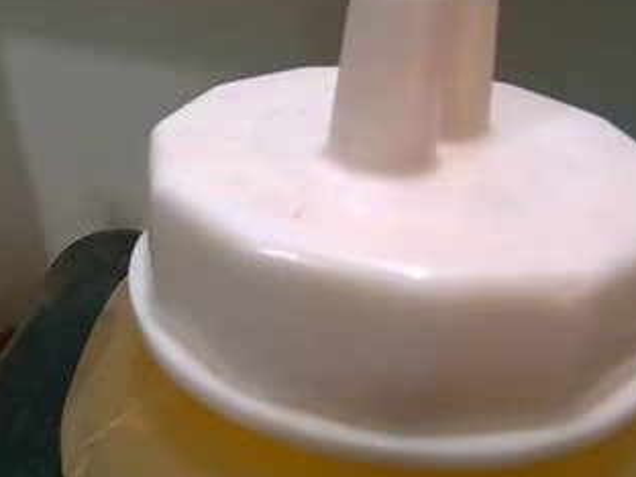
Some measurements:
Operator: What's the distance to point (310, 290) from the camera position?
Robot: 5.1cm
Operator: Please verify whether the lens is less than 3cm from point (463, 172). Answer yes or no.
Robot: no
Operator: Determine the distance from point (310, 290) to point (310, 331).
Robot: 0.3cm
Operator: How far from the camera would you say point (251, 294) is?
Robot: 5.2cm
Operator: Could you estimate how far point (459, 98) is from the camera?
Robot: 6.1cm
